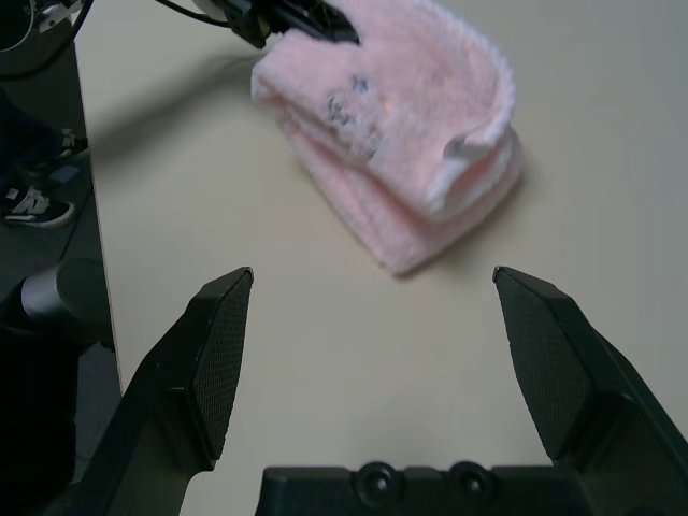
<question>Which is the more distant of the point at x=316, y=33 and the point at x=498, y=413?</question>
<answer>the point at x=316, y=33</answer>
<question>How far does the camera sit from the point at x=429, y=291 in centimetres?</question>
<answer>27.9 cm</answer>
<question>Would you say the point at x=318, y=226 sits under 10 cm away from the camera?</question>
<answer>no</answer>
<question>distance from the point at x=498, y=413 to the point at x=218, y=381 in centimetres?</question>
<answer>19.9 cm</answer>
